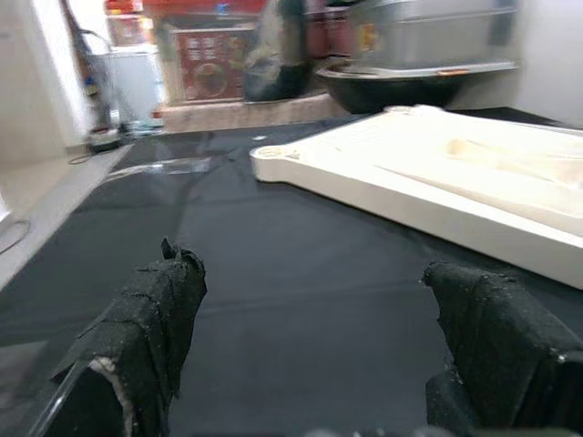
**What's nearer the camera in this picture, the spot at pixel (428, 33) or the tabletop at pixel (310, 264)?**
the tabletop at pixel (310, 264)

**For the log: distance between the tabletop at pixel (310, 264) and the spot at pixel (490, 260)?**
approximately 6.4 in

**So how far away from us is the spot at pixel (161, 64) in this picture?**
approximately 40.6 in

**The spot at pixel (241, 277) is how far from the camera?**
approximately 12.6 in

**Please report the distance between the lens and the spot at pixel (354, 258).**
approximately 13.3 in

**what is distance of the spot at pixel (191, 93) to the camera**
approximately 41.1 in

